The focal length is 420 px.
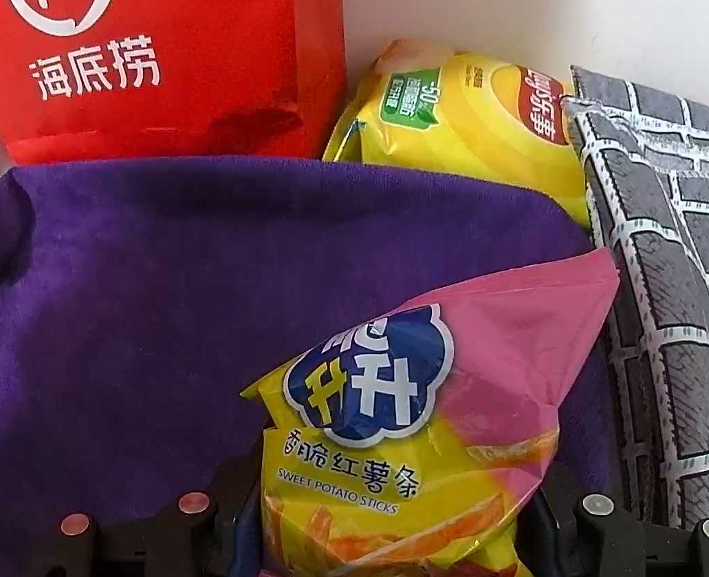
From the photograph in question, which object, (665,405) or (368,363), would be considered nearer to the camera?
(368,363)

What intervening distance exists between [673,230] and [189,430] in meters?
0.204

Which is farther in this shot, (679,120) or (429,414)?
(679,120)

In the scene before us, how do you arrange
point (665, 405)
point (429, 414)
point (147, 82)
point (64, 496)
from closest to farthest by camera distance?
point (429, 414), point (665, 405), point (64, 496), point (147, 82)

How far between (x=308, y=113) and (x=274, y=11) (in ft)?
0.192

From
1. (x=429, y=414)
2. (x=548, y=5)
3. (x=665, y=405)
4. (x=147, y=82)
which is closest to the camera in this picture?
(x=429, y=414)

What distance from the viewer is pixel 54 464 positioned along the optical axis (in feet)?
0.444

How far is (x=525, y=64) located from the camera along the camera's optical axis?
23.0cm

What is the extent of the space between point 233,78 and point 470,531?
0.579ft

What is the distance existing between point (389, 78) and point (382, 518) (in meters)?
0.203

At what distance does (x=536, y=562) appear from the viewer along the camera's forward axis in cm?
6.4

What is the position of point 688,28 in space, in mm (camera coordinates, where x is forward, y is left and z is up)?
(171, -209, 177)

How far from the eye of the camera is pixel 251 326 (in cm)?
17.2

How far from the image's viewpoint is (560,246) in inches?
6.16

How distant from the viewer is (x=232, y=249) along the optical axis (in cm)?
19.4

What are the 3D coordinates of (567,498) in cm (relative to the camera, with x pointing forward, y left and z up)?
(7.1, -4.3, -4.3)

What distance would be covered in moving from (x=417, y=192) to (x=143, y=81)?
0.138m

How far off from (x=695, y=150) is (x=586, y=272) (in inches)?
6.95

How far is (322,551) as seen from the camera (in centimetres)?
6.6

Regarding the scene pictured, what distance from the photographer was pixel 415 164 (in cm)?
18.8

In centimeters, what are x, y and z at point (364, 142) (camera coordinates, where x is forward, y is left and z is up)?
(19.1, -0.4, 6.8)

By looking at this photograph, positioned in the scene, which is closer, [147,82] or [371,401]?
[371,401]

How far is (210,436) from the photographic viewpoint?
14.7cm
